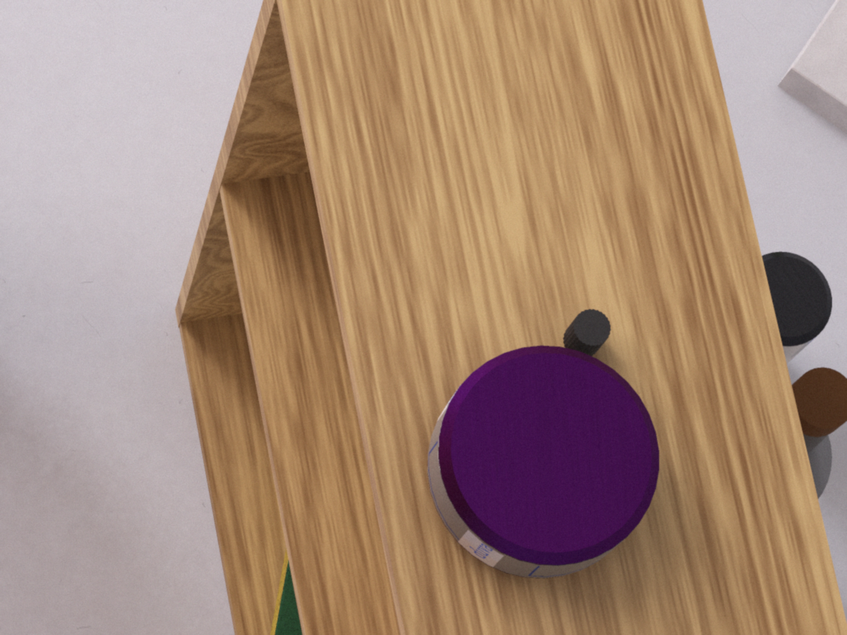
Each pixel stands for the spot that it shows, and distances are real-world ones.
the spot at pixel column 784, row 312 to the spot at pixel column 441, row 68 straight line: 45.3 centimetres
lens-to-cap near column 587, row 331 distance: 113.6 centimetres
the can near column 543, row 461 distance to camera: 110.4 centimetres
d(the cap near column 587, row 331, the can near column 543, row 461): 6.1 centimetres
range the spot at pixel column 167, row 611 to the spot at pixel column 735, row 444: 54.5 centimetres
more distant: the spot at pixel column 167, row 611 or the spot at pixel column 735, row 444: the spot at pixel column 167, row 611
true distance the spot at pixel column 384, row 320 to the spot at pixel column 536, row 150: 9.5 centimetres
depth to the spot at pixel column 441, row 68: 117.8 centimetres
